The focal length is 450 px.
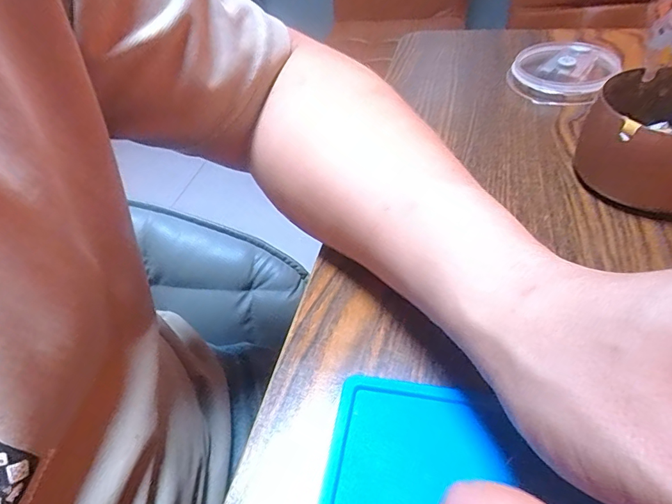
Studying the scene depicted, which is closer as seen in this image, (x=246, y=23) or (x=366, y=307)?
(x=366, y=307)

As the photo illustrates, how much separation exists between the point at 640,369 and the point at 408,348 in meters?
0.12

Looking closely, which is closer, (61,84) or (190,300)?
(61,84)

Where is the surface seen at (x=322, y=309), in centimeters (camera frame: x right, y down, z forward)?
(-0.7, 2.9, 23.2)

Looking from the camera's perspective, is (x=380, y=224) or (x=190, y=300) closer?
(x=380, y=224)

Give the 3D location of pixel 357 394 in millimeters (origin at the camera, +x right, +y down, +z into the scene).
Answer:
(9, 62, 195)

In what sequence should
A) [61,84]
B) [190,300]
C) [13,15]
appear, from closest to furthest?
[13,15] → [61,84] → [190,300]

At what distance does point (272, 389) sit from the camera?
20.3 cm

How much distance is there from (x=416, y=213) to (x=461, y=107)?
217 millimetres

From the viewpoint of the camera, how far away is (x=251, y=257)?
0.54 meters

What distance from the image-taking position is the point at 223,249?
0.54 metres

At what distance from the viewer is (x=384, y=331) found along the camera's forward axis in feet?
0.72

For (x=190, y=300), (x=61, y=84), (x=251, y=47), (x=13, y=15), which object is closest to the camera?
(x=13, y=15)

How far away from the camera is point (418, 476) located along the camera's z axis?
0.561 ft

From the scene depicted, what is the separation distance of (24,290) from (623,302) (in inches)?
8.57

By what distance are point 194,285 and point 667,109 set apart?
472mm

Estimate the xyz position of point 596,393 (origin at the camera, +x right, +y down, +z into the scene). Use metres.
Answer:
(0.063, 0.034, 0.109)

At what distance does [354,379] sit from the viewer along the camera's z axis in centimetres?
19.8

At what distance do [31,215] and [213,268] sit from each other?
0.36 m

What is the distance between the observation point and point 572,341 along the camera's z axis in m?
0.12

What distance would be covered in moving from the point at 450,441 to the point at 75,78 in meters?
0.22

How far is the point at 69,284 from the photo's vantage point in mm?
214

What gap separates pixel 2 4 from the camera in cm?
17.0
